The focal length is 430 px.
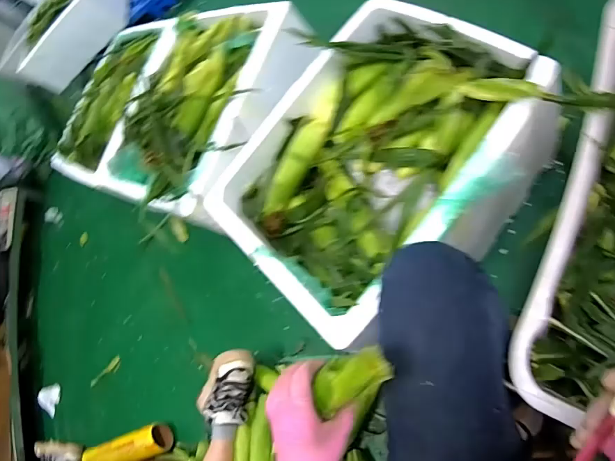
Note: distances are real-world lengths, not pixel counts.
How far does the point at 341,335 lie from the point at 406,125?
14.99 inches

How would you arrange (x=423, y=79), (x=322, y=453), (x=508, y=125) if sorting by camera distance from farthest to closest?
(x=423, y=79) > (x=508, y=125) > (x=322, y=453)

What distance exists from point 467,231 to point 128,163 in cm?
82.7

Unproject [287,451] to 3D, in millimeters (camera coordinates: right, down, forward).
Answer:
(-19, 245, 428)

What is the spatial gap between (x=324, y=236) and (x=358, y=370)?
0.427 m

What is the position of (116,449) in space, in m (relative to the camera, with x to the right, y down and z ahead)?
(-0.594, 0.697, 1.127)

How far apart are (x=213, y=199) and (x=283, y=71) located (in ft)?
1.198

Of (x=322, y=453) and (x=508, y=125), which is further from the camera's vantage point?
(x=508, y=125)

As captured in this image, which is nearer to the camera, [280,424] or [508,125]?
[280,424]

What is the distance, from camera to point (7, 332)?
1.594 metres

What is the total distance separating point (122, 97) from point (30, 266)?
4.303ft

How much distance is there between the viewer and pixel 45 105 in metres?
1.934

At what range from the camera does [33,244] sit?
1.990 meters

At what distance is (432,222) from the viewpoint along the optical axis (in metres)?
0.618

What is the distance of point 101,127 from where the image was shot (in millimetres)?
1226

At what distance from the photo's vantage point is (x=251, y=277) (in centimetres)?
116.1

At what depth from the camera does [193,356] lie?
1.198 metres

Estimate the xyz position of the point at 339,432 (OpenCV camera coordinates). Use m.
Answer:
(0.038, 0.225, 0.440)

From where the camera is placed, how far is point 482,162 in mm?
609

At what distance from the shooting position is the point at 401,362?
46.5 centimetres

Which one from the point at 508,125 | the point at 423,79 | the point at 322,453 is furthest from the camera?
the point at 423,79

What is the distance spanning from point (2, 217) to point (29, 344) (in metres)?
0.677

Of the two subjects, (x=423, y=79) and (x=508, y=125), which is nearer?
(x=508, y=125)
